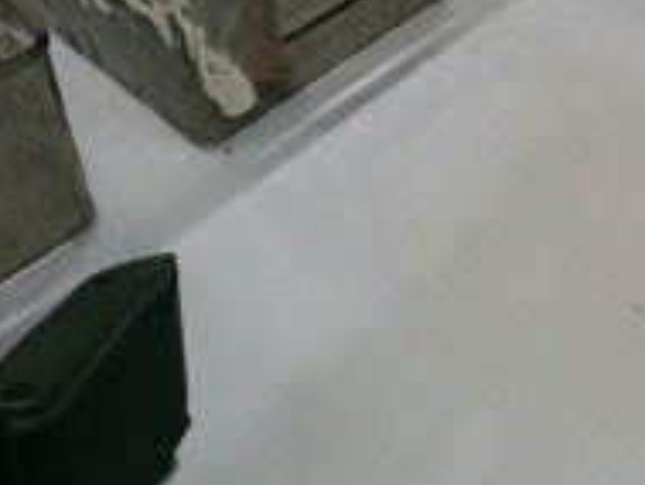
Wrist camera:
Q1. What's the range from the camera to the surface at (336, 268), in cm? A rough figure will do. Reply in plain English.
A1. The range from the camera to the surface at (336, 268) is 25cm.

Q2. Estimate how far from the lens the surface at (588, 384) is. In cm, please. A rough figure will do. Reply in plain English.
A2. The camera sees the surface at (588, 384) at a depth of 23cm.

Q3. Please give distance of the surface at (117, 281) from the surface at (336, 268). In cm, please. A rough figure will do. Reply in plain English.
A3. A string stretched from the surface at (117, 281) to the surface at (336, 268) would measure 16cm.

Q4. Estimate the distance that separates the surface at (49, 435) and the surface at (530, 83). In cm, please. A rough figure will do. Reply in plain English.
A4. A straight line from the surface at (49, 435) to the surface at (530, 83) would be 28cm long.

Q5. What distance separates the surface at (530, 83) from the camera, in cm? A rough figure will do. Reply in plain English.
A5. The camera is separated from the surface at (530, 83) by 31cm.

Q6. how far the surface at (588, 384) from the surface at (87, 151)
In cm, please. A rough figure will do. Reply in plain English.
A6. The distance separating the surface at (588, 384) and the surface at (87, 151) is roughly 20cm.

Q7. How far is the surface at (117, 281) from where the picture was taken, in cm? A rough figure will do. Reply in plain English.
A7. The surface at (117, 281) lies at roughly 9cm from the camera.

